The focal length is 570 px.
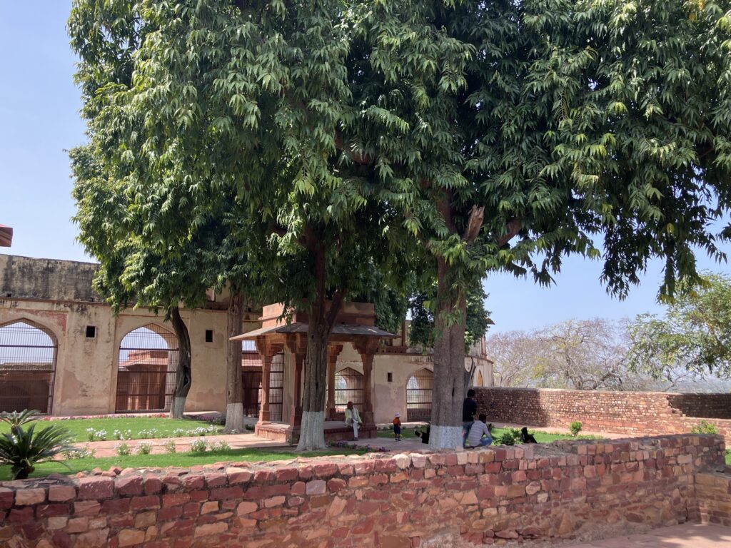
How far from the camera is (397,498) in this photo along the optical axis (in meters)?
5.65

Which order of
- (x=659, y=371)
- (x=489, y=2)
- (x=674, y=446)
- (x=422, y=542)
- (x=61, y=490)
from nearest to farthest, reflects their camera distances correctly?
(x=61, y=490)
(x=422, y=542)
(x=674, y=446)
(x=489, y=2)
(x=659, y=371)

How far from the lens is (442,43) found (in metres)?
8.45

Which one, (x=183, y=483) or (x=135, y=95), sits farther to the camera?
(x=135, y=95)

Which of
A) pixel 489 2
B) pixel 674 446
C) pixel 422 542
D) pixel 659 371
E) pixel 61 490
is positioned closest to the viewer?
pixel 61 490

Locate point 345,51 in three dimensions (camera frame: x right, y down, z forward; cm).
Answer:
(-29, -313, 798)

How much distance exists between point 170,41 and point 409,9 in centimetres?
353

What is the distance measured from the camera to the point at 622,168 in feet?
29.4

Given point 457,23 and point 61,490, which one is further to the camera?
point 457,23

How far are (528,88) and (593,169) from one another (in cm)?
165

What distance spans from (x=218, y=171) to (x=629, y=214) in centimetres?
695

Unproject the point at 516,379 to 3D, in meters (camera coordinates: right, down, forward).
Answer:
(10.67, 7.49, 40.19)

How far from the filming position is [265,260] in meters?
12.4

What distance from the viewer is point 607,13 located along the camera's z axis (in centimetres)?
869

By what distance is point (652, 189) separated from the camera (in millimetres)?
8305

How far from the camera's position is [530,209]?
30.4 ft

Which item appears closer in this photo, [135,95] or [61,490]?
[61,490]

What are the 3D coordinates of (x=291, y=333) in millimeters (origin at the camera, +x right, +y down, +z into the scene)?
(-1886, 1522, 14516)

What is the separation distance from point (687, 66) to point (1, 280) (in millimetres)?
22008

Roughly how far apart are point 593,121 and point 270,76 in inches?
192

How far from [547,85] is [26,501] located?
8.07 metres

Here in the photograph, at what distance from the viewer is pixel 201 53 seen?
7.79m

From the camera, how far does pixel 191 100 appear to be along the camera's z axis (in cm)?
762
